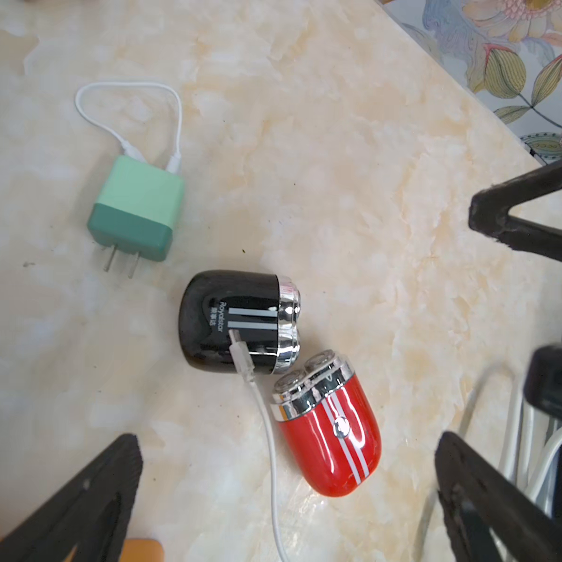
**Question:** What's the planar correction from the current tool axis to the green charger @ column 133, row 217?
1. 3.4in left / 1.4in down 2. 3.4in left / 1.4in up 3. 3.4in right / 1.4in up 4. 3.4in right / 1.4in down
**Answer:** 2. 3.4in left / 1.4in up

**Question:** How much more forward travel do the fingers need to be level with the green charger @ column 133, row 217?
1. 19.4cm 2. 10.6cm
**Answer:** 2. 10.6cm

